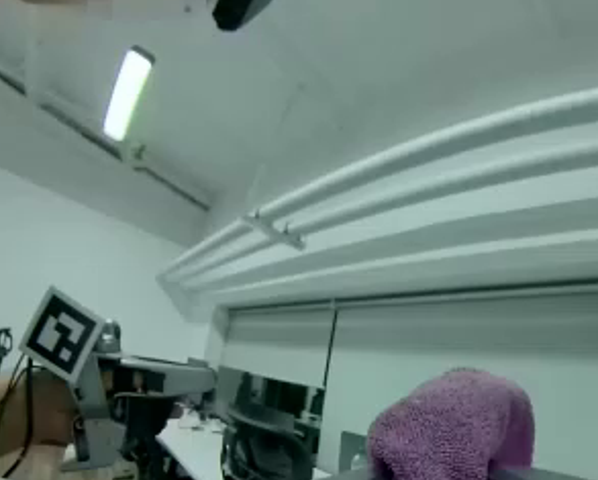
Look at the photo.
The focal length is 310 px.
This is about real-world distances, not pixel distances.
> What distance separates the point at (380,203) from the point at (576,148)?
0.81m
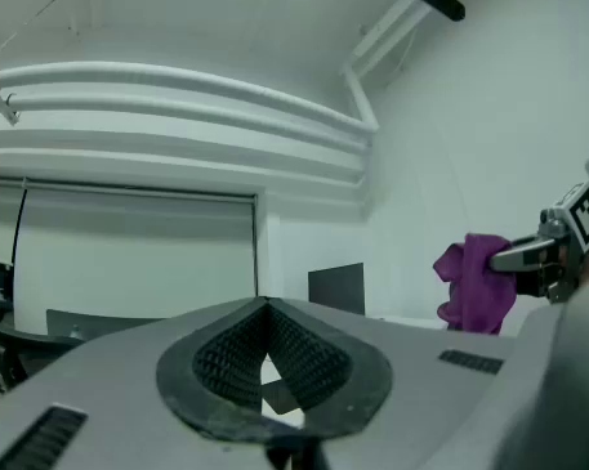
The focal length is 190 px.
> What distance separates the point at (270,56) from the point at (282,189)?
1.54m
